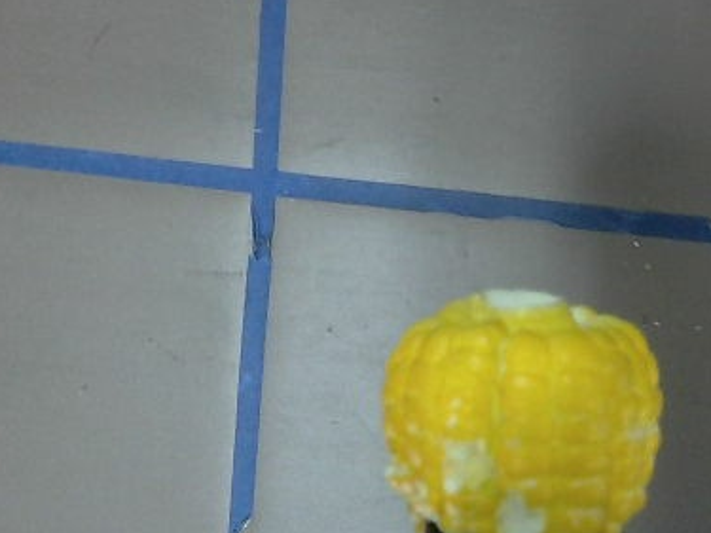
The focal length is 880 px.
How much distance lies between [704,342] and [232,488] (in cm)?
20.9

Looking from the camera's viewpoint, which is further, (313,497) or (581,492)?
(313,497)

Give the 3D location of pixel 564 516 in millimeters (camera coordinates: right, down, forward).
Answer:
(32, 39, 135)

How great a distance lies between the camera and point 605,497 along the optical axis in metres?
0.137

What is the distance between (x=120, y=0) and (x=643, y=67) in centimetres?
20.6

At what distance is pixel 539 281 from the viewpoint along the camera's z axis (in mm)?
347

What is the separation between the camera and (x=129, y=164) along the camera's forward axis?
36.9cm

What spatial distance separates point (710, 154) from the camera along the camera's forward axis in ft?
1.062

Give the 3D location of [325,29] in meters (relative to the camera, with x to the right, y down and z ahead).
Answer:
(-0.012, -0.092, 0.343)

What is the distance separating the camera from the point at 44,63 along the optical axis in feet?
1.205

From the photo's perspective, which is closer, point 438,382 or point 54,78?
point 438,382

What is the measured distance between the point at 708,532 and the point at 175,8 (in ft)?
0.996

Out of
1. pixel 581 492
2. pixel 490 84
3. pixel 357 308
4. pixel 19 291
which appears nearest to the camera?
pixel 581 492

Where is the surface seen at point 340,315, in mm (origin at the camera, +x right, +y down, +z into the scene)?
(-6, 20, 366)

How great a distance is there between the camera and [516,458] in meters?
0.134

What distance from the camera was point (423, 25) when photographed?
0.335m

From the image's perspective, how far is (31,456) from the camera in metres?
0.406

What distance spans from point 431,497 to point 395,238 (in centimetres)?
21.8

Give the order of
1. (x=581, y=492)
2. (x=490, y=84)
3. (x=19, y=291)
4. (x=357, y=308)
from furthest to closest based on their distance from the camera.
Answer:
(x=19, y=291) → (x=357, y=308) → (x=490, y=84) → (x=581, y=492)

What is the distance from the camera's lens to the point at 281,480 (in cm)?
38.6

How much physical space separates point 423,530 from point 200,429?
0.830 ft

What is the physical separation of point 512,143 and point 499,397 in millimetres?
216

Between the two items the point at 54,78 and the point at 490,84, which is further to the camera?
the point at 54,78
